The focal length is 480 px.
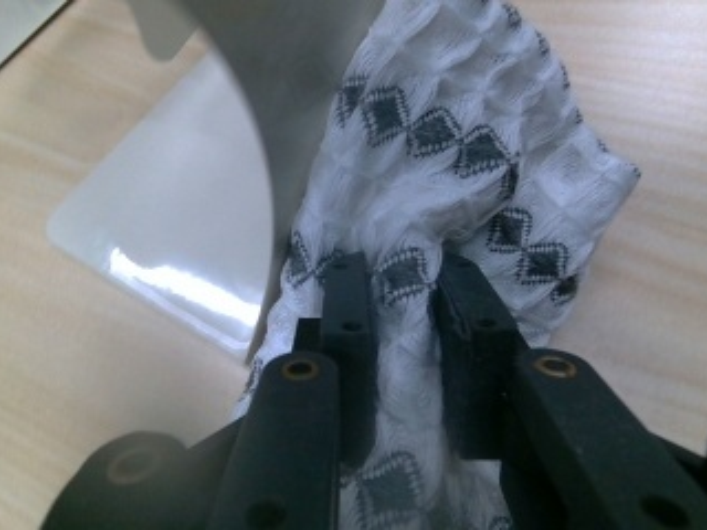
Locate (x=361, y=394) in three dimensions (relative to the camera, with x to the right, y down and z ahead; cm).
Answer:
(0.1, 2.0, 7.4)

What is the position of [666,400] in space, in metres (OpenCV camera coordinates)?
(0.073, 0.032, 0.112)

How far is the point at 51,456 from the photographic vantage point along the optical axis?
0.389 ft

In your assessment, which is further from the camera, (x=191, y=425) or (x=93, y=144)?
(x=93, y=144)

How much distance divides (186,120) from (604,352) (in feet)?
0.485

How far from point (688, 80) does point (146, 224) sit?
0.179 metres

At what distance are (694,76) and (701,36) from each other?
2.0 cm

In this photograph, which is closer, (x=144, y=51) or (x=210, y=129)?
(x=210, y=129)

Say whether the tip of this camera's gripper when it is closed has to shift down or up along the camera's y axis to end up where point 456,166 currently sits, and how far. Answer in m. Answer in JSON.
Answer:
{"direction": "up", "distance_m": 0.025}

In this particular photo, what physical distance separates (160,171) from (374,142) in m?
0.094

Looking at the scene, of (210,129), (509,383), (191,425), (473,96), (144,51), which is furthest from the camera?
(144,51)

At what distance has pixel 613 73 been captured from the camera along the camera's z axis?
158mm

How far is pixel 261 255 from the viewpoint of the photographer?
0.139 metres

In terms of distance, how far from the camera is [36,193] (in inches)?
6.21

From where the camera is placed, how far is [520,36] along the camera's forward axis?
97mm

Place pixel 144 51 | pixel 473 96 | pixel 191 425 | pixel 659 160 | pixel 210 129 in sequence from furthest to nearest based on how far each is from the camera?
pixel 144 51 → pixel 210 129 → pixel 659 160 → pixel 191 425 → pixel 473 96

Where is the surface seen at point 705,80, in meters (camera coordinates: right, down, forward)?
(0.114, -0.060, 0.154)

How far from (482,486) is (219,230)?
9.9 cm

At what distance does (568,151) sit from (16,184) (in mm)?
169

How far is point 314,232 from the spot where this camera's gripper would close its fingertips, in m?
0.028

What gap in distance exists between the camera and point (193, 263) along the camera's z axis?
14.0 centimetres

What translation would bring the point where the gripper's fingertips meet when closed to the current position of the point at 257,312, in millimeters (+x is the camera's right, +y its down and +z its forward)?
(-35, 7, 19)

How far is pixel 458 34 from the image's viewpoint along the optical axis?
0.308ft

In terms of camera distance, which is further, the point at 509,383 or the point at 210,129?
the point at 210,129

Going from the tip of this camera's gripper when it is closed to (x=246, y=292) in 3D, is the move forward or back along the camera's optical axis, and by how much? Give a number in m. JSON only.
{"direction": "forward", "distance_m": 0.022}

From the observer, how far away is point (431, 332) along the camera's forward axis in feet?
0.279

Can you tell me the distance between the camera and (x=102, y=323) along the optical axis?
0.439 feet
